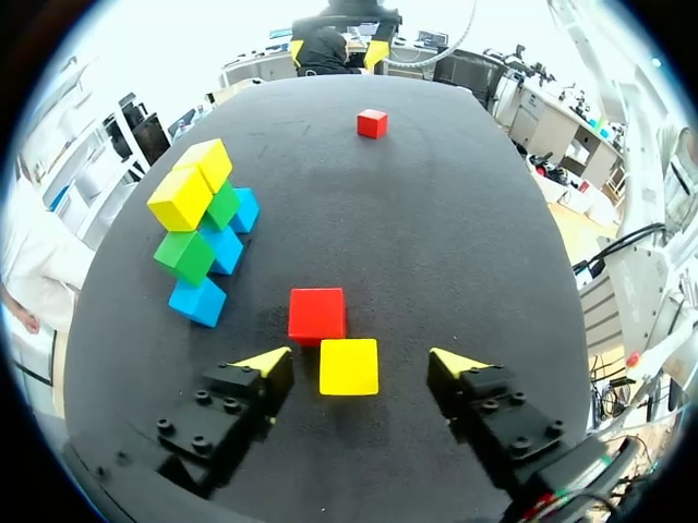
**Question:** What's the z-distance of pixel (386, 309) from the camera in centimetres? Round it. Reply in plain English.
**Answer:** 16 cm or so.

**Question:** depth from camera for pixel (220, 386)
In centimetres, please. Round it. Reply in plain English.
**Answer:** 6 cm from the camera.

**Question:** Work out how far the loose yellow cube seen at (349, 367) is from the camera's viewpoint. In centimetres, please. Round it. Reply in plain English.
**Answer:** It's about 11 cm away.

**Question:** Work out which of the red cube seen at (317, 314) and pixel (392, 106) is closer to the camera. Reply in plain English.
**Answer:** The red cube seen at (317, 314) is closer.

**Question:** Please give distance of the red cube seen at (317, 314) from the loose yellow cube seen at (349, 367). In centimetres, please. Round it. Reply in plain English.
**Answer:** Roughly 3 cm.

**Question:** How much is the distance from pixel (357, 379) to pixel (220, 386) in centimetres? Round it. Reply in plain English.
**Answer:** About 7 cm.

